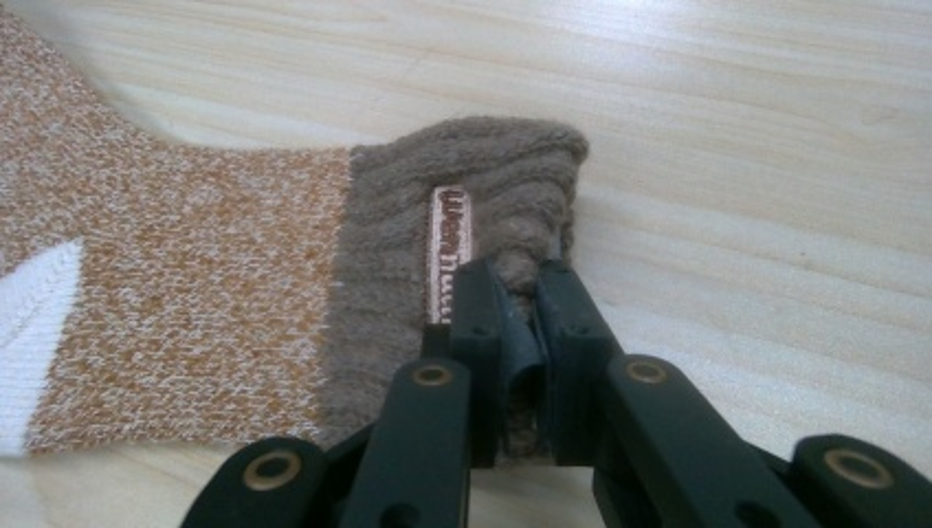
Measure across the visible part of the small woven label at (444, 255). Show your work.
Actual size ~ 1.0 cm
Edge pixels: (429, 255), (471, 255)
Size in the image = 471 - 429 = 42 px
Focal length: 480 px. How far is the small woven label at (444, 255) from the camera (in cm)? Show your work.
Distance from the camera = focal length * actual size / size in the image = 480 * 1.0 / 42 = 11.4 cm
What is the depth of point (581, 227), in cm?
13.6
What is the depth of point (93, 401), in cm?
11.9
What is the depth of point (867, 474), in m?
0.052
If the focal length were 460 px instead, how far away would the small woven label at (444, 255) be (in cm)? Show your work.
Distance from the camera = focal length * actual size / size in the image = 460 * 1.0 / 42 = 11.0 cm
